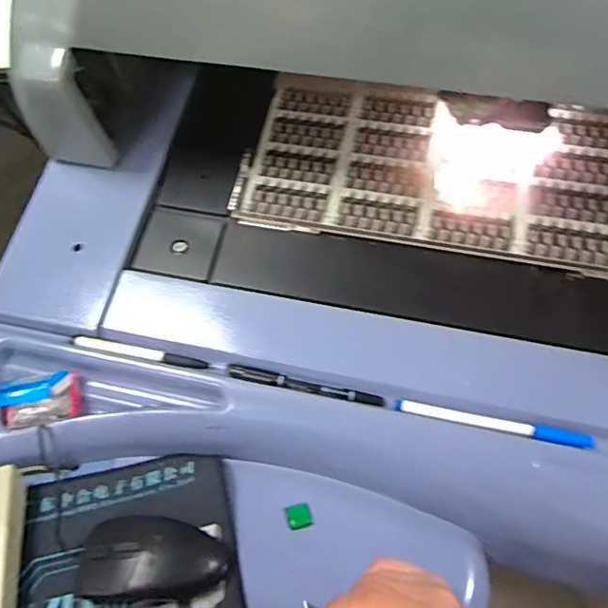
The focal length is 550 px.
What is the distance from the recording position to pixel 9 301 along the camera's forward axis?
0.551m

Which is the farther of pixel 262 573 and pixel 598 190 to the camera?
pixel 598 190

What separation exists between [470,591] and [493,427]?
0.443ft

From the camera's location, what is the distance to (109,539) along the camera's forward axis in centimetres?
43.9

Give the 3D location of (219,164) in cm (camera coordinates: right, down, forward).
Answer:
(-8.8, -14.6, 57.0)

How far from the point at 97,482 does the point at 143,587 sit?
0.112 meters

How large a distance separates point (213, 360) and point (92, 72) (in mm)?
312

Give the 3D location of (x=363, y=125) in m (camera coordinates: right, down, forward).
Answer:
(0.063, -0.188, 0.573)

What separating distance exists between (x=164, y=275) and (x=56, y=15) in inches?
9.49

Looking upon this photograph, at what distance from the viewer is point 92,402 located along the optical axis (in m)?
0.500

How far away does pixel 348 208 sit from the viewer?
53.8 cm

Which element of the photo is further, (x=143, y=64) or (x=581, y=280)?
(x=143, y=64)

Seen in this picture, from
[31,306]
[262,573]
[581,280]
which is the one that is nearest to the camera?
[262,573]

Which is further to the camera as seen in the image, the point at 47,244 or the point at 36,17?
the point at 47,244

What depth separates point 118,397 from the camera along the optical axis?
50.7cm

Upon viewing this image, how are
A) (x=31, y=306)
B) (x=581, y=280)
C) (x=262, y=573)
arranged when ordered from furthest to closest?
(x=31, y=306)
(x=581, y=280)
(x=262, y=573)

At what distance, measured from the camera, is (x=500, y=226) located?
52.0cm

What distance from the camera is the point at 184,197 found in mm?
560

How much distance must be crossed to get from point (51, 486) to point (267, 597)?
0.697 ft

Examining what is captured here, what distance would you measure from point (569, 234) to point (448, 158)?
0.139m

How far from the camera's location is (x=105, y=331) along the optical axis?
51.4cm

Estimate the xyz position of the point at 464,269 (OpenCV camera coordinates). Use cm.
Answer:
(15.1, -3.3, 51.5)

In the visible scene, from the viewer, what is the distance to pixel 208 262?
21.01 inches
